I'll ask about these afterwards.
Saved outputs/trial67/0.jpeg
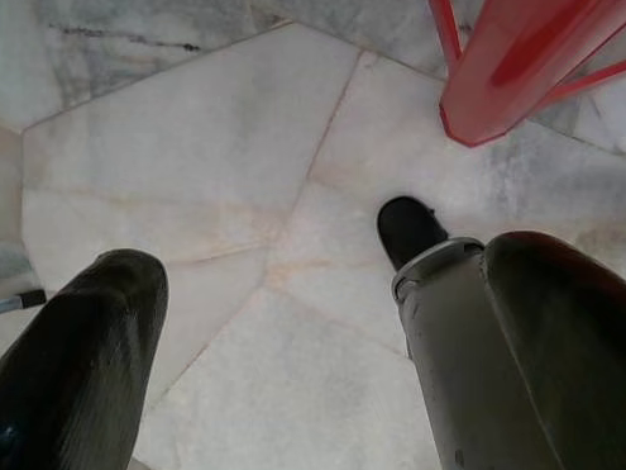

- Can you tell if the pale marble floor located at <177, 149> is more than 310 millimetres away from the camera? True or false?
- True.
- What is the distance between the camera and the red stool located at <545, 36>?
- About 304 millimetres.
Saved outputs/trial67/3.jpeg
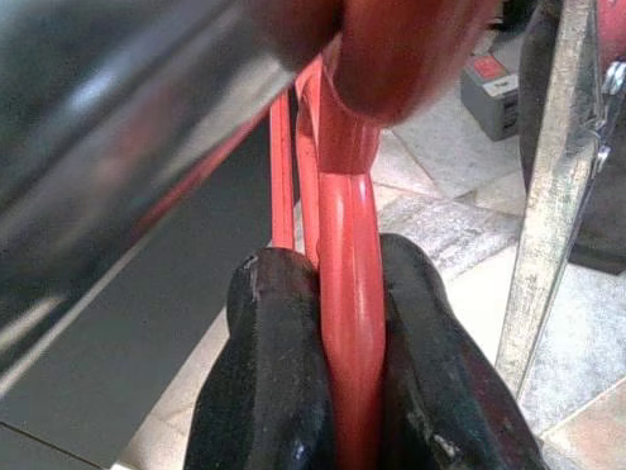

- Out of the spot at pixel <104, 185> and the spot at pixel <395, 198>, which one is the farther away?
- The spot at pixel <395, 198>.
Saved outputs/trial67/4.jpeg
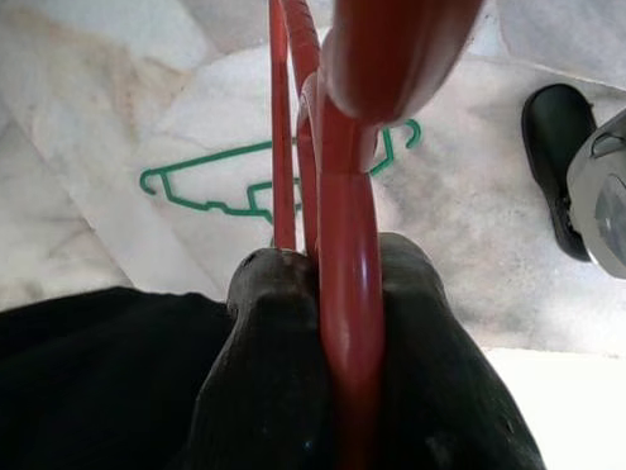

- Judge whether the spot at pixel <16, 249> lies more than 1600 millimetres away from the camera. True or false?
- False.
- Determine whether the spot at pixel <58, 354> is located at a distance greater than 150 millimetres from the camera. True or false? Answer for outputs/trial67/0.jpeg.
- False.
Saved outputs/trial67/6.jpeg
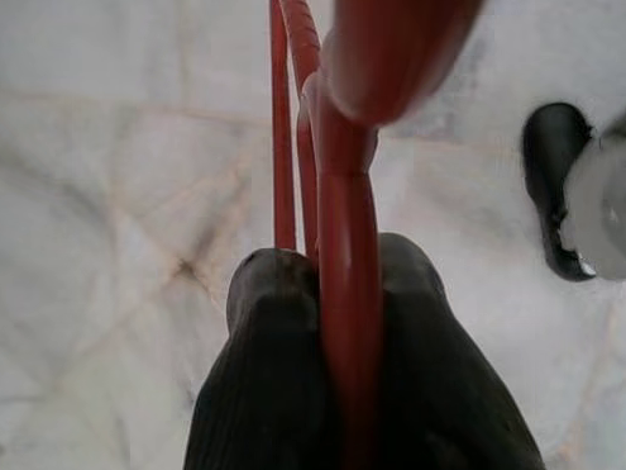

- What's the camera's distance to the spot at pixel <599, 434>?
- About 644 millimetres.
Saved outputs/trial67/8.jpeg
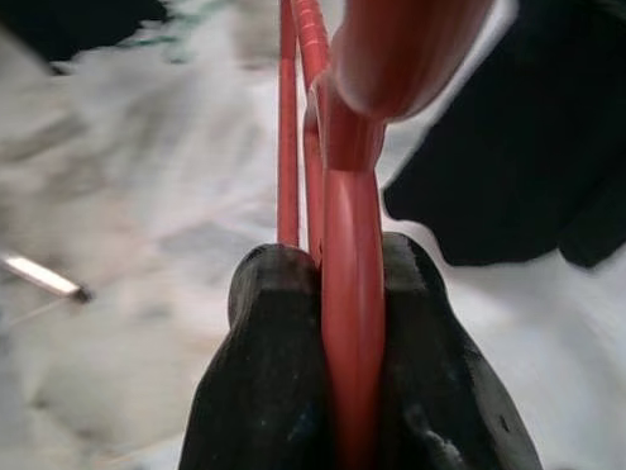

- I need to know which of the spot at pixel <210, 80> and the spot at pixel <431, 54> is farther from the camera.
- The spot at pixel <210, 80>.
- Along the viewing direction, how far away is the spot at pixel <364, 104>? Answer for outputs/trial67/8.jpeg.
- About 65 millimetres.
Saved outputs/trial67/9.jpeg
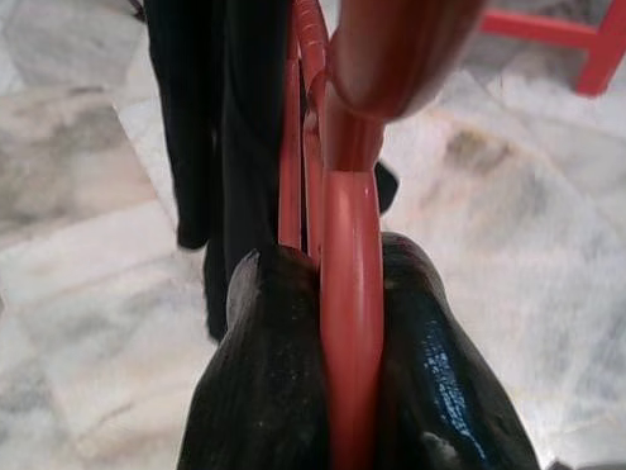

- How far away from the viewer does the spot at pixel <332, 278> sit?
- About 66 millimetres.
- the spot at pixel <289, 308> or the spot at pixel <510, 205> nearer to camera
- The spot at pixel <289, 308>.
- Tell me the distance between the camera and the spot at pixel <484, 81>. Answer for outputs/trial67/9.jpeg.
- About 1018 millimetres.
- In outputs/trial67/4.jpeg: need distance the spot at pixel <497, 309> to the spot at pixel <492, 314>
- About 9 millimetres.
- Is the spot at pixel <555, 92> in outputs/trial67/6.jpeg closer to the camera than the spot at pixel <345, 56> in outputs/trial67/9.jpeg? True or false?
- False.
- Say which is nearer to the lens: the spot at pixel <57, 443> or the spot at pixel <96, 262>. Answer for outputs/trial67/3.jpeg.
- The spot at pixel <96, 262>.
